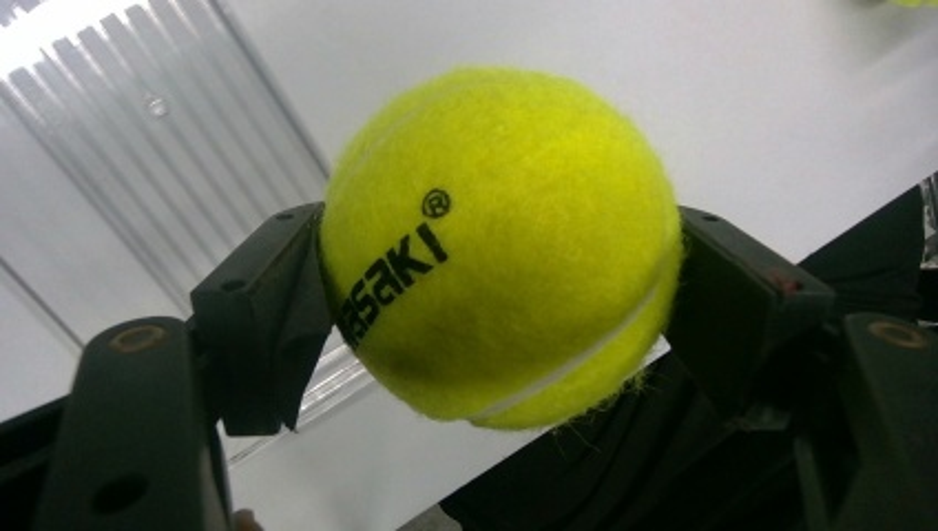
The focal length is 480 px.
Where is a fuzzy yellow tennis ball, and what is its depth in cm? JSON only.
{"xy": [503, 220], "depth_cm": 7.6}
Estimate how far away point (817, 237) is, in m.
0.312
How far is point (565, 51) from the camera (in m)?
0.243
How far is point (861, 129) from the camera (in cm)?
30.3
